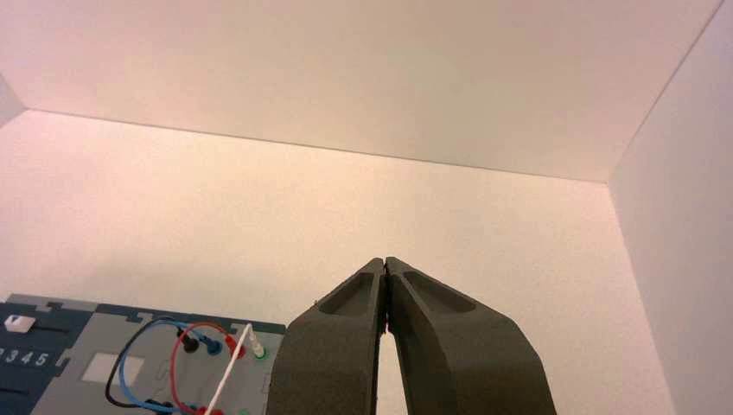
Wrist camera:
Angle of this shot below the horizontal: 49 deg
